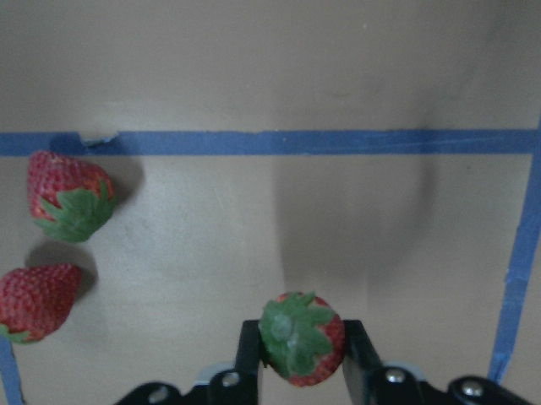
(1) Judging by the image, how wide do you think the strawberry at (303, 333) is? Roughly is fine.
Solution: 28 mm.
